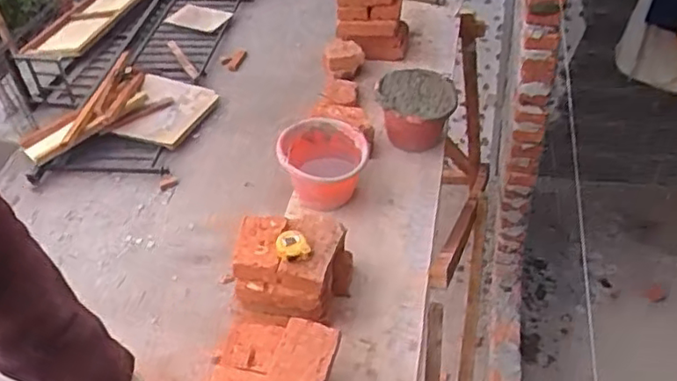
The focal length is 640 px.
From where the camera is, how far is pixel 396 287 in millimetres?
1528

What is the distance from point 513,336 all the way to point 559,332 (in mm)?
391

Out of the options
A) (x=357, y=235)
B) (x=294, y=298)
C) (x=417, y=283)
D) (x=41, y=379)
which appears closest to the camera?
(x=41, y=379)

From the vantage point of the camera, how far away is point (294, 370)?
3.879 feet

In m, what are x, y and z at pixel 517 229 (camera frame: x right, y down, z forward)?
(0.689, 0.151, 2.460)

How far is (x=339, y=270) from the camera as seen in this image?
151.3 centimetres

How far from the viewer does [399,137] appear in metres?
1.936

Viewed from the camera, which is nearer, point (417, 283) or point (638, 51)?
point (417, 283)

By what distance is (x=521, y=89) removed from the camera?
6.822ft

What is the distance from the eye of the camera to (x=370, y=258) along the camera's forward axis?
1607 mm

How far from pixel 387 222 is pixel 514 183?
2.403 feet

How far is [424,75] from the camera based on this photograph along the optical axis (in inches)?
74.04

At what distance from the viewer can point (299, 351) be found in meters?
1.211

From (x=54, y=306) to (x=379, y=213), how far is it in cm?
133.1

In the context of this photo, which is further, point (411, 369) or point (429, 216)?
point (429, 216)

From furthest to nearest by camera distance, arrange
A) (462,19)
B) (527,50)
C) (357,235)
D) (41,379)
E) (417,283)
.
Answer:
(462,19), (527,50), (357,235), (417,283), (41,379)

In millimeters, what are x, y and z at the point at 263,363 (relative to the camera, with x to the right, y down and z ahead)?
(-145, 333, 1231)

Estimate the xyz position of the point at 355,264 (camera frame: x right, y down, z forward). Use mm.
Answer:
(41, 179, 1538)

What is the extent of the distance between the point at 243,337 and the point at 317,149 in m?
0.627

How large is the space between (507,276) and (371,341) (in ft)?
4.700

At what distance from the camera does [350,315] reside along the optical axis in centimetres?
147.6

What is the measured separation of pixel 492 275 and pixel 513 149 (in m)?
0.778

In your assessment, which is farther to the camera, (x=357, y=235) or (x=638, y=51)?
(x=638, y=51)
